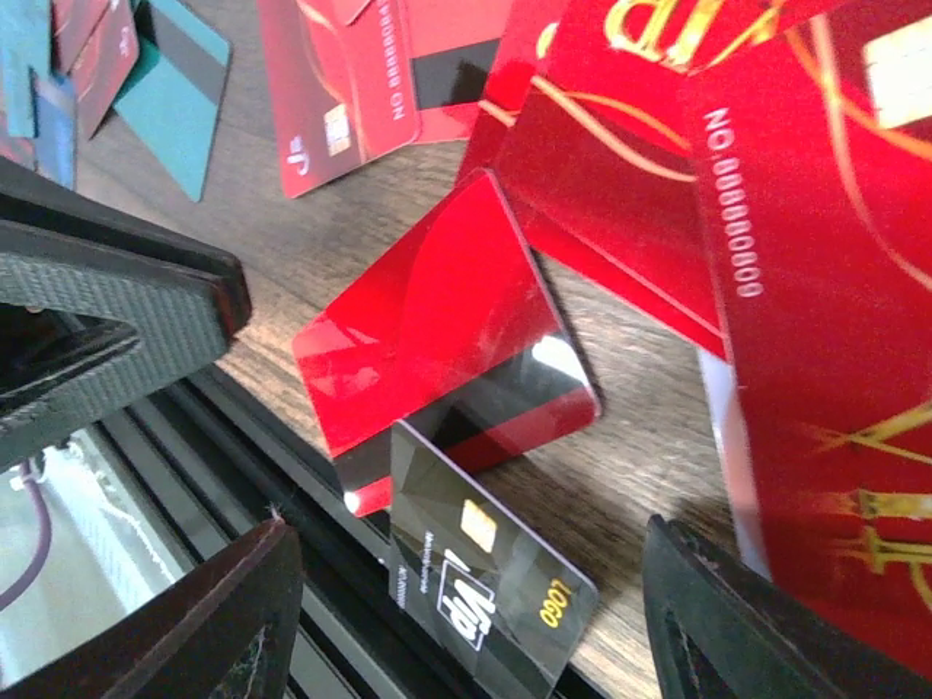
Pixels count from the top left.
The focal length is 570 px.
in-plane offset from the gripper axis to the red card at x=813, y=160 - right 44 millimeters, up 63 millimeters
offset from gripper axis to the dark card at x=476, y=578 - right 1 millimeter, down 28 millimeters
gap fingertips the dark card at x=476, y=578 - 36 millimeters
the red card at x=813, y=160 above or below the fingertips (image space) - above
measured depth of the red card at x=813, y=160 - 73 millimeters
